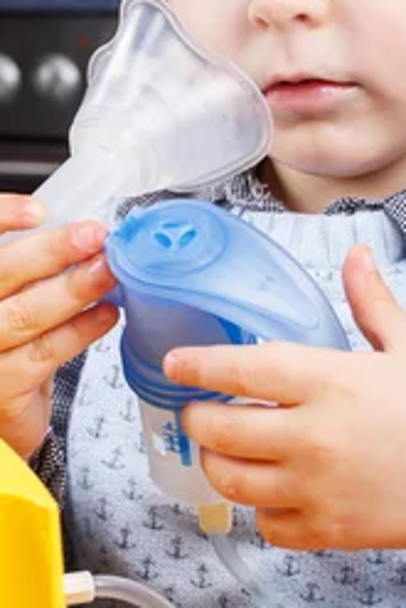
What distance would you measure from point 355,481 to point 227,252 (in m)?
0.10

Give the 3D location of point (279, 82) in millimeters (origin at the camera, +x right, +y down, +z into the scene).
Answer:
(39, -112, 934)

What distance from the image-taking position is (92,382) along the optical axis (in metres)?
1.07

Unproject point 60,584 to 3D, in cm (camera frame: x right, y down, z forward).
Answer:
(-5, 9, 60)

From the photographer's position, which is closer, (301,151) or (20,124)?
(301,151)

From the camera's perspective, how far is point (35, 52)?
230 cm

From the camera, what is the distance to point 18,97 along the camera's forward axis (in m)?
2.32

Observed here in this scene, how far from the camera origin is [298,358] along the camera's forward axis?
2.16 feet

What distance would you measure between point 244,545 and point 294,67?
254 millimetres

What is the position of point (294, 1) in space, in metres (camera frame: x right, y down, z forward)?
(0.04, -0.15, 0.90)

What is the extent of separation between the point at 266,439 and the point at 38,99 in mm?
1676

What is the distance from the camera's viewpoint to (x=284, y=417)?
0.67 metres

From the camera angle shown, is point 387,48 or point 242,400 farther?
point 387,48

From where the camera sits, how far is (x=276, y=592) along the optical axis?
983mm

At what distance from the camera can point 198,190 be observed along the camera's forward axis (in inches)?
42.3

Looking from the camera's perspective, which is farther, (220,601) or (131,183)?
(220,601)

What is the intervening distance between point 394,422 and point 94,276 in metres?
0.14

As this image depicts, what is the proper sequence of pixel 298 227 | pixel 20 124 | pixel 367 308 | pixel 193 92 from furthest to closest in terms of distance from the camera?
pixel 20 124 → pixel 298 227 → pixel 193 92 → pixel 367 308

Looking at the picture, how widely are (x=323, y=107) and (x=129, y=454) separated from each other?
9.0 inches

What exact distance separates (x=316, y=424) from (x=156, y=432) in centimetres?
9

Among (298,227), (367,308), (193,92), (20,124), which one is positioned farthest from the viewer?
(20,124)

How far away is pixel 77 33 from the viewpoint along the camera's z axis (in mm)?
2275

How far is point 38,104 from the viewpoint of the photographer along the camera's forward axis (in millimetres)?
2312
